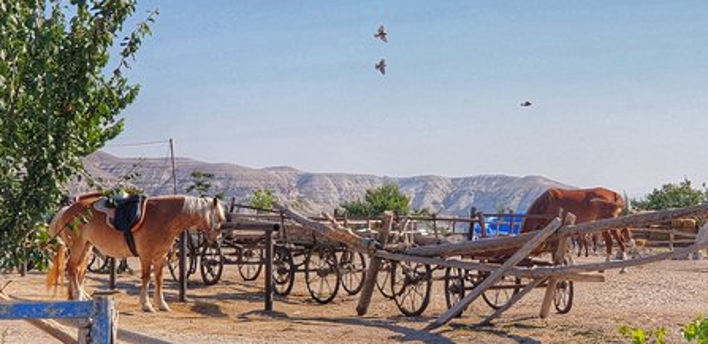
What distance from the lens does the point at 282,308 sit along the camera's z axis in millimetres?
18407

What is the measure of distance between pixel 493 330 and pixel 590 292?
578 cm

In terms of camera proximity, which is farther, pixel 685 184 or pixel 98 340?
pixel 685 184

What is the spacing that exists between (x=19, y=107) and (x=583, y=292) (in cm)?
1509

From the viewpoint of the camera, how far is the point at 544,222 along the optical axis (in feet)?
67.6

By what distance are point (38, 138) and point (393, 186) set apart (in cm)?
4063

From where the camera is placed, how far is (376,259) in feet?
54.3

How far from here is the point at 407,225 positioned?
21.2 meters

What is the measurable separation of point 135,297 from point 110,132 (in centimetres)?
291

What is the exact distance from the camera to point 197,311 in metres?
17.3

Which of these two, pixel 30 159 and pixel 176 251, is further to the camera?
pixel 176 251

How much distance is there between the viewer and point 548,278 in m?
15.7

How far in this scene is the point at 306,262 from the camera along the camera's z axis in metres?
19.2

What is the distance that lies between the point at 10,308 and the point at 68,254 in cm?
1016

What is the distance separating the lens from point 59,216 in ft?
52.1

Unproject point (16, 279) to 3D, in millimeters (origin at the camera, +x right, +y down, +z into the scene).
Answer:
(-6829, 2198, 22219)

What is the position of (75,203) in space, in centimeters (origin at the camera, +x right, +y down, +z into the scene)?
(-394, 46, 1548)

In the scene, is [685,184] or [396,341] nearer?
[396,341]

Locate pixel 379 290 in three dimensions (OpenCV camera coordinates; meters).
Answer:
(0.48, 2.26, 20.20)

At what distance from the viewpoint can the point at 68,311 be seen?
20.6 feet

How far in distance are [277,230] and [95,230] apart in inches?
146

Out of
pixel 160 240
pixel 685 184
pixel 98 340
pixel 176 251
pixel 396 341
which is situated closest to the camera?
pixel 98 340

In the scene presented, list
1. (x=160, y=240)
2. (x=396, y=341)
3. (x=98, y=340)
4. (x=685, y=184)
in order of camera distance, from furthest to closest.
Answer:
(x=685, y=184), (x=160, y=240), (x=396, y=341), (x=98, y=340)
